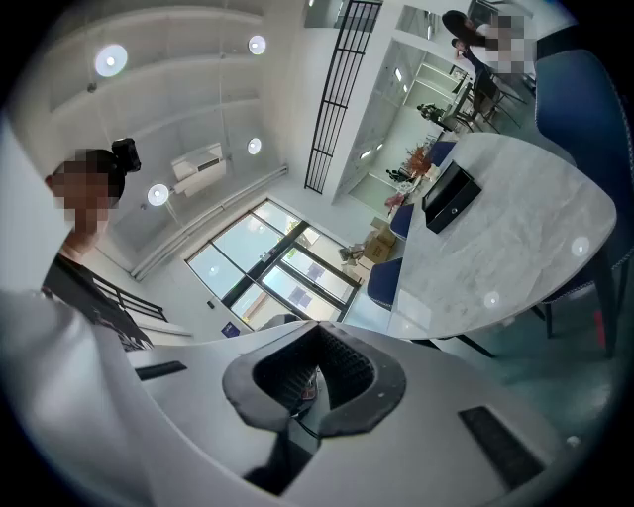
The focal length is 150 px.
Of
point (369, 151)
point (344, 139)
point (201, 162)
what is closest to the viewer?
point (201, 162)

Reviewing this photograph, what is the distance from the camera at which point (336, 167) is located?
14.371ft

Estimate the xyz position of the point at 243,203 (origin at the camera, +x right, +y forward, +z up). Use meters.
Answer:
(-2.483, 4.513, 1.522)

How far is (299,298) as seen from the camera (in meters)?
3.749

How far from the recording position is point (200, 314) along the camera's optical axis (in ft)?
9.289

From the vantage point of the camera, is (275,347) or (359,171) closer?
(275,347)

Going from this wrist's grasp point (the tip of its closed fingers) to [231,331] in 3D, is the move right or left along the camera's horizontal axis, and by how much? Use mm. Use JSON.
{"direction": "left", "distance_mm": 1950}

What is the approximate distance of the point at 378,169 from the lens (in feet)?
18.270

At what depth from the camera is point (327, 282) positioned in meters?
4.061

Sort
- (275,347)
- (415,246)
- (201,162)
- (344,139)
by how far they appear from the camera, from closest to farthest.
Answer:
(275,347) < (415,246) < (201,162) < (344,139)

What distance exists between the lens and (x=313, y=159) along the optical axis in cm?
455.0

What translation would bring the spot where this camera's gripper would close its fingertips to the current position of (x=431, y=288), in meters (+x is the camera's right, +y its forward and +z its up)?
(0.332, 0.259, -0.060)

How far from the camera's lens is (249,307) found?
342.8 cm

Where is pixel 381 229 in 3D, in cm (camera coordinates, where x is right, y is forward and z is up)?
(173.1, 390.2, 56.0)

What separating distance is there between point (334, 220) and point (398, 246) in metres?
2.309

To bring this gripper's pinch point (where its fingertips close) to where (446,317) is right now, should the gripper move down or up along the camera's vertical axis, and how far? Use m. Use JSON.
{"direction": "down", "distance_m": 0.095}

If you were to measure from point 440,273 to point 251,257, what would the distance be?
4.285 meters

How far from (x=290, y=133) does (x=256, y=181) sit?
1.979 meters

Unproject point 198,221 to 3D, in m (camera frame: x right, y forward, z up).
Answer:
(-3.385, 3.529, 0.800)

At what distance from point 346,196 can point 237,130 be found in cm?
433.3

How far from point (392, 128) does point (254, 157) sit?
5040 millimetres

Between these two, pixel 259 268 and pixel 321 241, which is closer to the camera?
pixel 259 268

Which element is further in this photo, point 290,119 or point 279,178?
point 279,178

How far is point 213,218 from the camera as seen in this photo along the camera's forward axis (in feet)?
13.109

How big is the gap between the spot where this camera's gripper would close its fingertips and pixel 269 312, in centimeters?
387.5

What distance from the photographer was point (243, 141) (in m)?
3.744

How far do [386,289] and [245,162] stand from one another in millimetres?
5605
